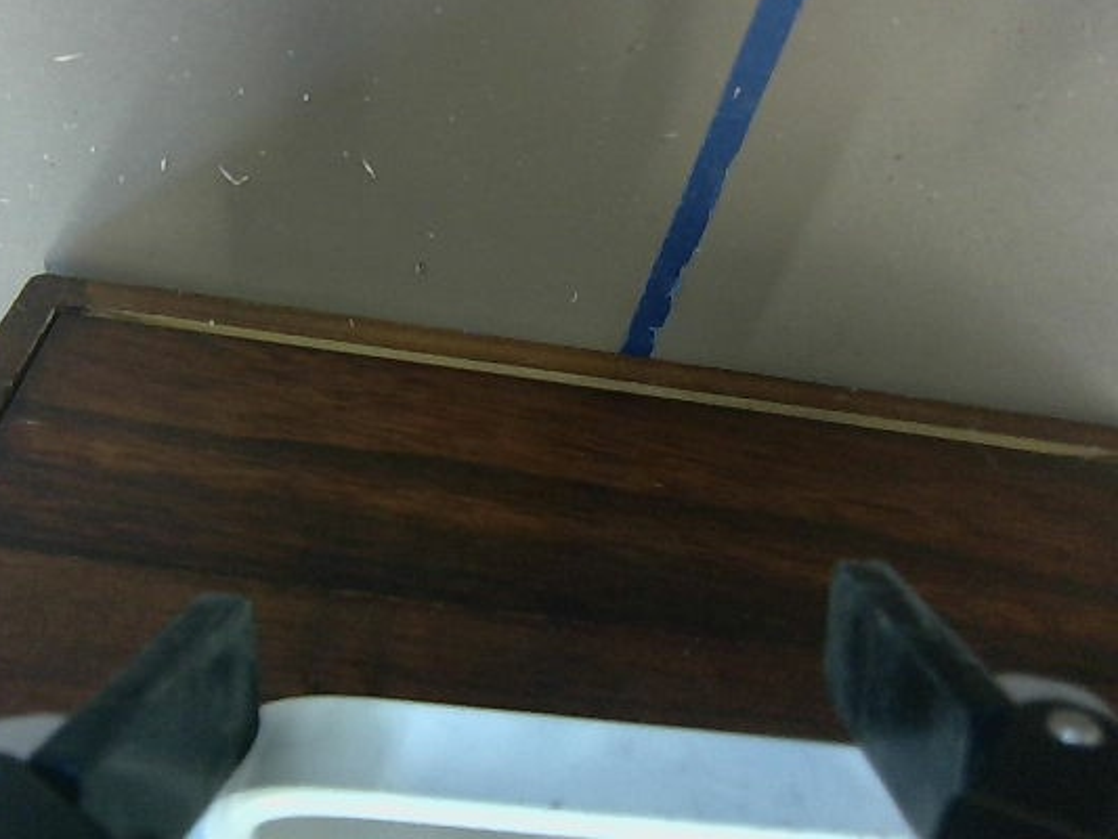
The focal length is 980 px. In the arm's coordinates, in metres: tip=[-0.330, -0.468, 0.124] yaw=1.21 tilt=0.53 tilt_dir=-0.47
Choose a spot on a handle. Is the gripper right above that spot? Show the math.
Handle: at (552, 777)
Spot straight below the gripper: (543, 149)
Offset right in the picture ≈ 0.003 m
Offset up in the picture ≈ -0.008 m
Picture right, in the arm's axes = (cos(yaw), sin(yaw)) = (cos(1.21), sin(1.21)) = (0.353, 0.936)
Picture up, in the arm's axes = (-sin(yaw), cos(yaw)) = (-0.936, 0.353)
Move = offset right * picture right + offset up * picture up = 0.003 * (0.353, 0.936) + (-0.008) * (-0.936, 0.353) = (0.009, 0.000) m
Target = tip + move = (-0.330, -0.468) + (0.009, 0.000) = (-0.321, -0.468) m
Length of the move = sqrt(0.009^2 + 0.000^2) = 0.009 m
Lined up (within 0.02 m)? 0.009 < 0.02, so yes
